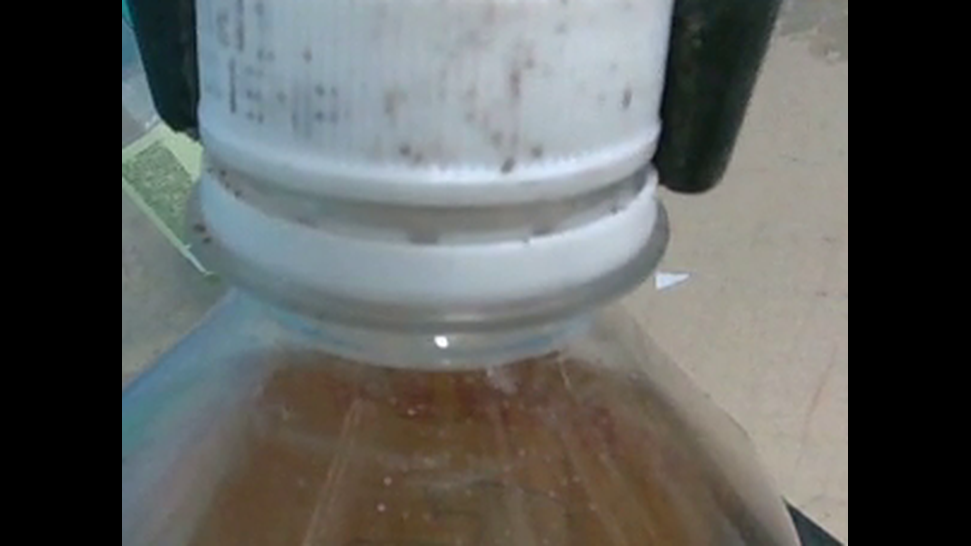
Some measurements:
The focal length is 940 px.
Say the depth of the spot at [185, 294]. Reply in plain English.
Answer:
The z-distance from the camera to the spot at [185, 294] is 20.2 inches.
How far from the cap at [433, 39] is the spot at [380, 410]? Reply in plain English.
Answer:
As the crow flies, the spot at [380, 410] to the cap at [433, 39] is 1.0 inches.
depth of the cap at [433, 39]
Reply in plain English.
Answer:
The scene depth at the cap at [433, 39] is 1.8 inches.
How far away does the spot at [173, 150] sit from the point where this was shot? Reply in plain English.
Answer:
The camera is separated from the spot at [173, 150] by 16.0 inches.
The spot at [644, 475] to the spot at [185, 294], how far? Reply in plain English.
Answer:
Straight-line distance, the spot at [644, 475] to the spot at [185, 294]: 18.8 inches.
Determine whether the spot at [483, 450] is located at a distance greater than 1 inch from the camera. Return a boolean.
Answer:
True
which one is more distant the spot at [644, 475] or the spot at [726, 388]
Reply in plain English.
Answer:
Of the spot at [644, 475] and the spot at [726, 388], the one with the larger depth is the spot at [726, 388].
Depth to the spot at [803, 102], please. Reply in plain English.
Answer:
The spot at [803, 102] appears at a camera distance of 16.5 inches.
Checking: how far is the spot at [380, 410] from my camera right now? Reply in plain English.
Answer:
In camera coordinates, the spot at [380, 410] has a depth of 2.4 inches.
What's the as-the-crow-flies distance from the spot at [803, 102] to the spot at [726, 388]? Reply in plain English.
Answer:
Going straight from the spot at [803, 102] to the spot at [726, 388] covers 5.9 inches.
